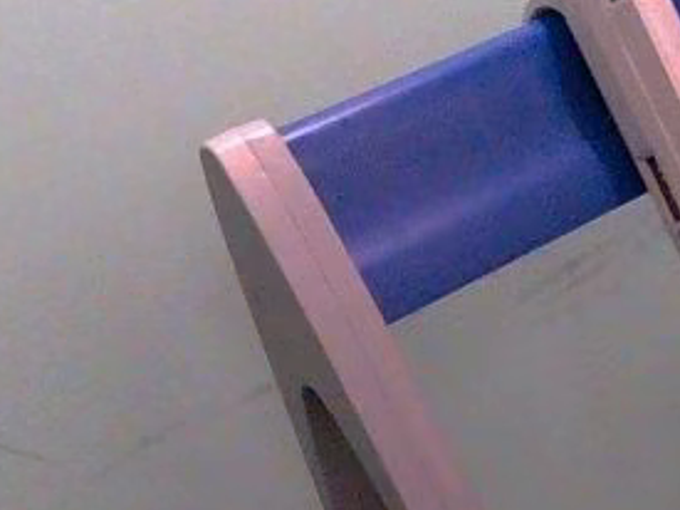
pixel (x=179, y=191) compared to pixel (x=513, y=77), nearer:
pixel (x=513, y=77)
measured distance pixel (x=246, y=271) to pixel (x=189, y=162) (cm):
12.2
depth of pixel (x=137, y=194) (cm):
40.6
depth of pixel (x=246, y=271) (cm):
30.5
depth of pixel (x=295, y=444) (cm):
43.1
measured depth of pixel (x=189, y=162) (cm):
41.4
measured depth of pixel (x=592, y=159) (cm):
30.0
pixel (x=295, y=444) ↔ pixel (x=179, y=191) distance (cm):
12.2
